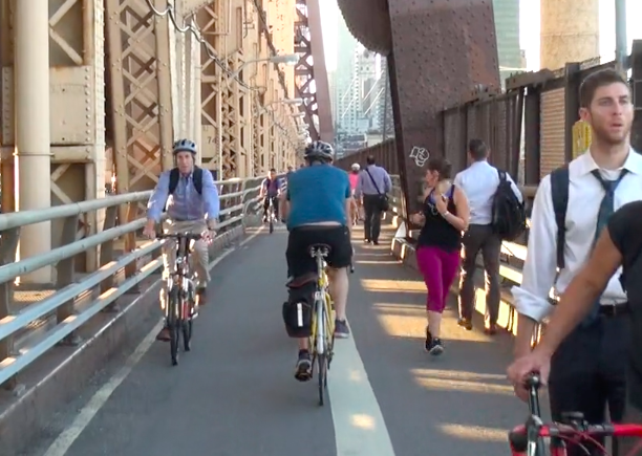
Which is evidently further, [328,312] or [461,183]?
[461,183]

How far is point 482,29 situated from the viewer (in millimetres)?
15305

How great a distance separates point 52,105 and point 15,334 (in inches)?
188

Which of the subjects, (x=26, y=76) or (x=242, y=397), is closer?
(x=242, y=397)

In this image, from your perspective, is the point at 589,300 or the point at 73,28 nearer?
the point at 589,300

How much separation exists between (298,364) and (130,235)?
12.6 ft

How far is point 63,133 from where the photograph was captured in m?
11.3

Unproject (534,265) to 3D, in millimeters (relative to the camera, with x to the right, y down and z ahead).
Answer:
(739, 131, 3719)

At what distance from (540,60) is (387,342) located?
16.2 m

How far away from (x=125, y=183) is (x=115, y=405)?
30.0 ft

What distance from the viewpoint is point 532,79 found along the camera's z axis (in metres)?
10.8

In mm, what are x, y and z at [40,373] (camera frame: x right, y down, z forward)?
(-1798, 934, 6883)

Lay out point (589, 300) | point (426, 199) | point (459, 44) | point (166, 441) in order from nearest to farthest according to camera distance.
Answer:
point (589, 300), point (166, 441), point (426, 199), point (459, 44)

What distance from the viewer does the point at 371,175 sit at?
2170 centimetres

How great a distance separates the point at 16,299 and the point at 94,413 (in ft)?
9.48

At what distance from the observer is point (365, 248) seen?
872 inches

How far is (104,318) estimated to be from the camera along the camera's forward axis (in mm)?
9273

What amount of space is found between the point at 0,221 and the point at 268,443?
2.00 meters

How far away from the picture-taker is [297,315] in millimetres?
7691

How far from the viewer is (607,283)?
3.22m

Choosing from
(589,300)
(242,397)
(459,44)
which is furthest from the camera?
(459,44)

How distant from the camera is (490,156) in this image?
13.2 m

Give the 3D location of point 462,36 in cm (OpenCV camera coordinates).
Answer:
(200, -272, 1524)
